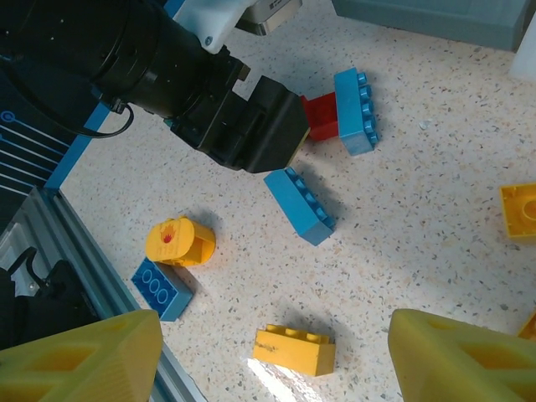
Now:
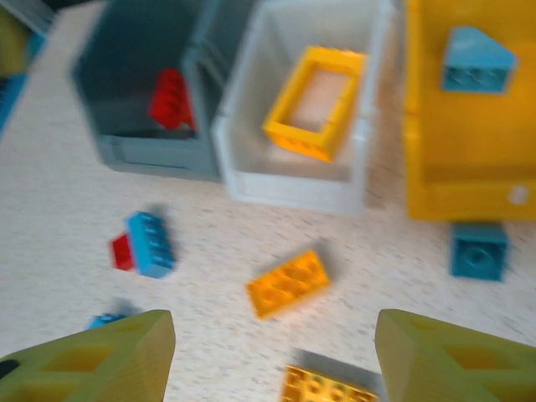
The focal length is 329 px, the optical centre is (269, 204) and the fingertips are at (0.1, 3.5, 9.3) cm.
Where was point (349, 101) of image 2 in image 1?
out of view
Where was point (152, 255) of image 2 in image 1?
[361, 122]
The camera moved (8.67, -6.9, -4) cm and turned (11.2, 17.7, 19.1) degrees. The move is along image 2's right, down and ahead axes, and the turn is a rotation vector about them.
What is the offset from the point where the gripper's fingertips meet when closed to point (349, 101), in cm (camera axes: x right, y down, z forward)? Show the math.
Match in image 1: out of view, so can't triangulate
Depth ≈ 28.4 cm
Right of the camera = (x - centre x) · depth / focal length = (349 - 269) · 28.4 / 329 = 6.9 cm
Down from the camera = (y - centre y) · depth / focal length = (101 - 204) · 28.4 / 329 = -8.9 cm
From the fingertips = (right, down, depth) - fingertips = (6.9, -8.9, 28.4) - (0.1, 3.5, 9.3) = (6.8, -12.4, 19.1) cm
Would closing now pinch that exact spot? no
